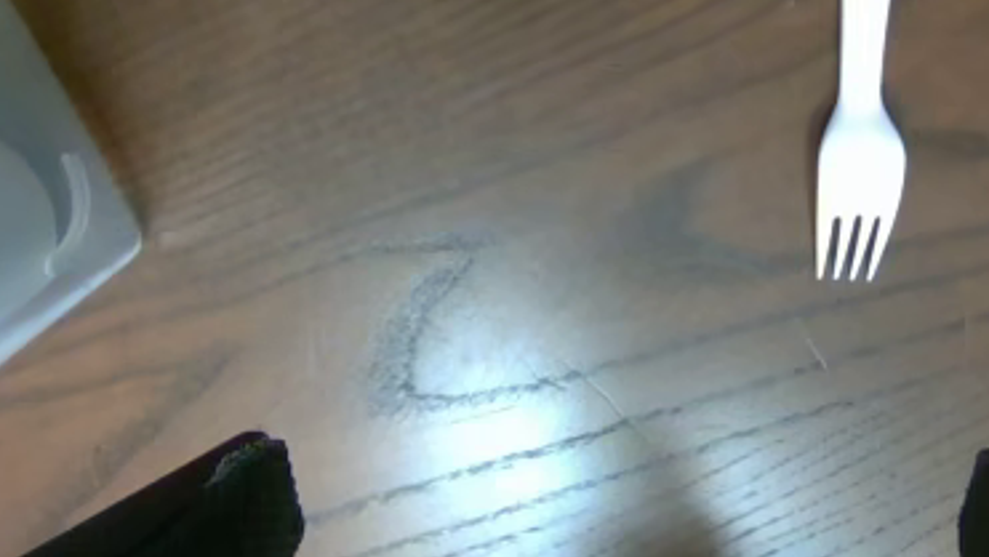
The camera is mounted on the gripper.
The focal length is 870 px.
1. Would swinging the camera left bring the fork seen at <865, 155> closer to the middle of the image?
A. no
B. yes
A. no
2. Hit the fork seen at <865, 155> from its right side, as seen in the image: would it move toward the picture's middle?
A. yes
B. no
A. yes
